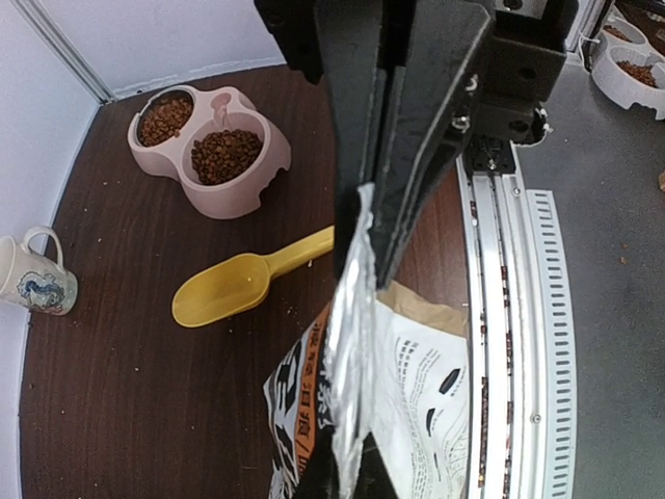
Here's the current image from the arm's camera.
The yellow scoop: left or right of the hand? left
Tell me whether the jaws would still fall short of the yellow scoop once pushed 500mm along their axis. Yes or no? no
